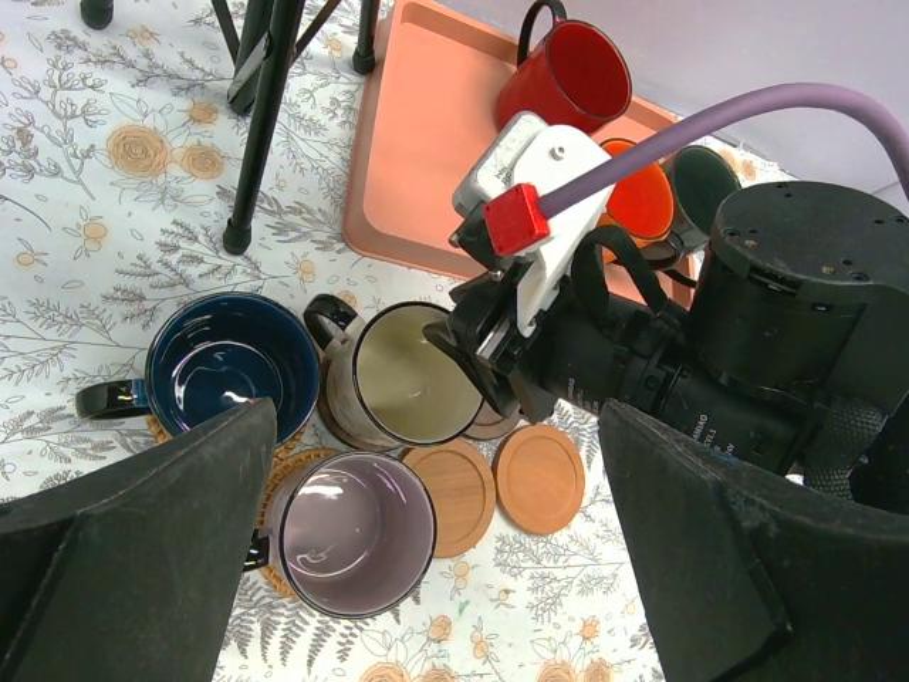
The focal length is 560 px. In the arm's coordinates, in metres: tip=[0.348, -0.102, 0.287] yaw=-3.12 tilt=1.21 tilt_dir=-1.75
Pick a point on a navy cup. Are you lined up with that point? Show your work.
Navy cup: at (232, 348)
Going straight down, the gripper lands at: (261, 468)
Gap right in the picture ~ -0.029 m
Gap up in the picture ~ 0.075 m
Picture right, in the arm's axes = (cos(yaw), sin(yaw)) = (cos(-3.12), sin(-3.12)) = (-1.000, -0.022)
Picture up, in the arm's axes = (-sin(yaw), cos(yaw)) = (0.022, -1.000)
Move = gap right * picture right + gap up * picture up = -0.029 * (-1.000, -0.022) + 0.075 * (0.022, -1.000) = (0.031, -0.074) m
New position = tip + move = (0.348, -0.102) + (0.031, -0.074) = (0.379, -0.176) m
Distance to move = sqrt(0.031**2 + (-0.074)**2) = 0.080 m
Lined up (within 0.02 m)? 0.080 >= 0.02, so no
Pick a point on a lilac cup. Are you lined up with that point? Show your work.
Lilac cup: at (348, 532)
Going straight down, the gripper lands at: (261, 468)
Gap right in the picture ~ 0.056 m
Gap up in the picture ~ -0.040 m
Picture right, in the arm's axes = (cos(yaw), sin(yaw)) = (cos(-3.12), sin(-3.12)) = (-1.000, -0.022)
Picture up, in the arm's axes = (-sin(yaw), cos(yaw)) = (0.022, -1.000)
Move = gap right * picture right + gap up * picture up = 0.056 * (-1.000, -0.022) + (-0.040) * (0.022, -1.000) = (-0.057, 0.039) m
New position = tip + move = (0.348, -0.102) + (-0.057, 0.039) = (0.291, -0.063) m
Distance to move = sqrt((-0.057)**2 + 0.039**2) = 0.069 m
Lined up (within 0.02 m)? 0.069 >= 0.02, so no
